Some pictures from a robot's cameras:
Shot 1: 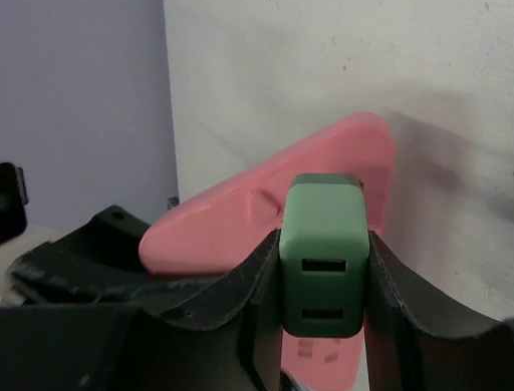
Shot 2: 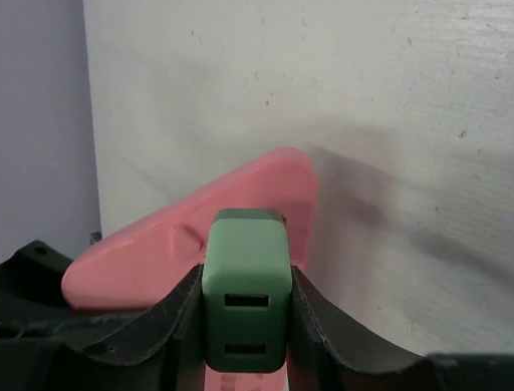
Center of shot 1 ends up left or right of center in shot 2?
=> left
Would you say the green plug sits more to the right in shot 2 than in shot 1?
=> no
